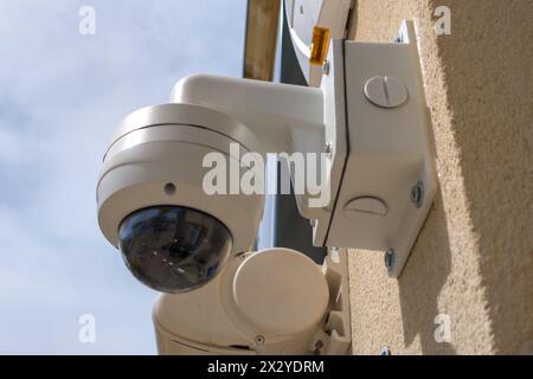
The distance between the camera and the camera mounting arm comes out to 986 mm.
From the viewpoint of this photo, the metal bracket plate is 897 mm away.
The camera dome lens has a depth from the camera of 892 mm.
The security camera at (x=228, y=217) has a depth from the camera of 897 mm.
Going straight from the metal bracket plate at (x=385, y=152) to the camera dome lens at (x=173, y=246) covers 207 mm.
